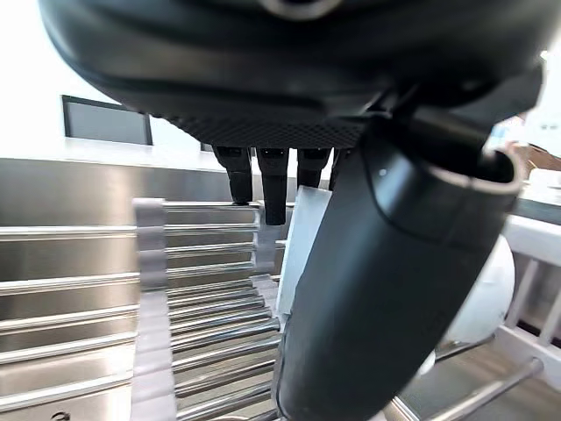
From the lens, point <361, 123> is about 6 cm away.
The distance of point <342, 57> from point <361, 123> is about 2 cm.
Straight-line distance, point <436, 245> to point <333, 405>: 5 cm.
